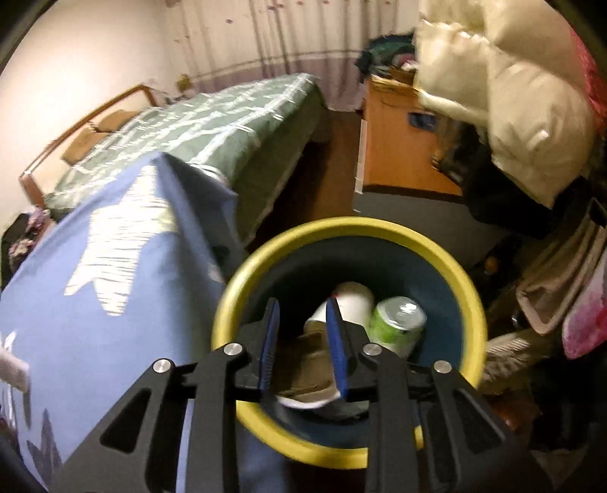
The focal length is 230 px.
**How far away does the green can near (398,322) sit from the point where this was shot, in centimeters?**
22.8 centimeters

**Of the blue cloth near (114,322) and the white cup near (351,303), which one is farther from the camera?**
the white cup

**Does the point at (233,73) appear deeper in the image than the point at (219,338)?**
yes

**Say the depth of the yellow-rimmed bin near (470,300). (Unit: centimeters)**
16.3 centimeters

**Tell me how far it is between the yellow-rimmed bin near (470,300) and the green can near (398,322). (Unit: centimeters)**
8.6 centimeters

